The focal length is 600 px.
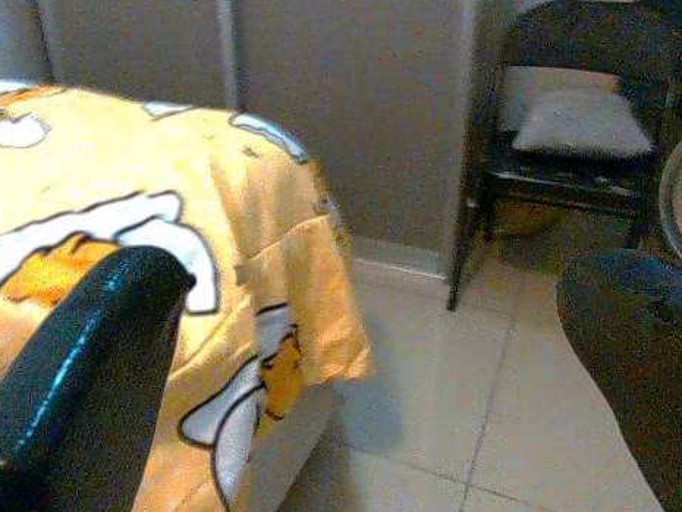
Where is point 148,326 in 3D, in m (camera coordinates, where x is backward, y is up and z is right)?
(-0.086, -0.010, -0.028)

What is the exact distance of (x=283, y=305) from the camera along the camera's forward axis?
2.343 ft

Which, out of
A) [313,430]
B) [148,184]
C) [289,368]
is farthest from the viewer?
[313,430]

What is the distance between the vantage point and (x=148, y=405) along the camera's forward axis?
0.285ft

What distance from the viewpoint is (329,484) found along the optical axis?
101.0 centimetres

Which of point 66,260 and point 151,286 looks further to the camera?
point 66,260

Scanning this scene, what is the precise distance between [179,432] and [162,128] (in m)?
0.38

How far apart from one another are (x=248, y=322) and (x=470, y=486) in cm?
61.2

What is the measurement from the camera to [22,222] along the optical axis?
523 millimetres

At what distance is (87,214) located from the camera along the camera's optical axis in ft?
1.80

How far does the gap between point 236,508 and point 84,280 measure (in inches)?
21.48

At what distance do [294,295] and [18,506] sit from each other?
70.1 centimetres

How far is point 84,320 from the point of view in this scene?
0.245 ft

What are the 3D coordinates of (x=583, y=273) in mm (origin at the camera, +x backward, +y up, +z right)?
(-95, -3, 38)

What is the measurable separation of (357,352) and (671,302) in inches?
30.20

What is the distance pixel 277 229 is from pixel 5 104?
442 mm

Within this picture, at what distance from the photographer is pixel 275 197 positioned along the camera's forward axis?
0.73 metres

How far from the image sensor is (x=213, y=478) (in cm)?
54.7

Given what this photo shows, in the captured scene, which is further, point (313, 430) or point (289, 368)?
point (313, 430)

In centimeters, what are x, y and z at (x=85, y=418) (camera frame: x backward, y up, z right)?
(-6.6, -1.8, -2.8)

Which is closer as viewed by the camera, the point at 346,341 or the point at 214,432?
the point at 214,432

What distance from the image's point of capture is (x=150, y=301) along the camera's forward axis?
0.288ft

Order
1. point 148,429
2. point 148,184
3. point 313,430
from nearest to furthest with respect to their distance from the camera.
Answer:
point 148,429 < point 148,184 < point 313,430
